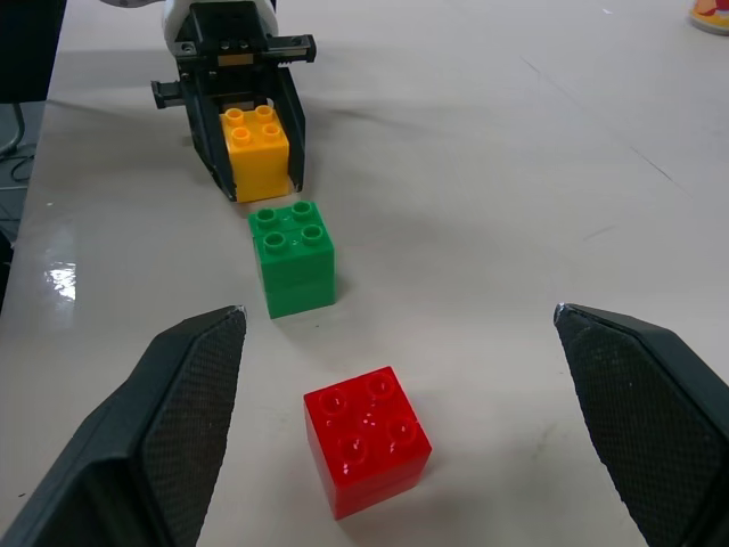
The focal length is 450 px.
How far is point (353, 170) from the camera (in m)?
0.265
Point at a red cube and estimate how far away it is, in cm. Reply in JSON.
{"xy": [368, 441], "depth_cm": 12.7}
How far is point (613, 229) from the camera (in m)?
0.244
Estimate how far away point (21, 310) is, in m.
0.193
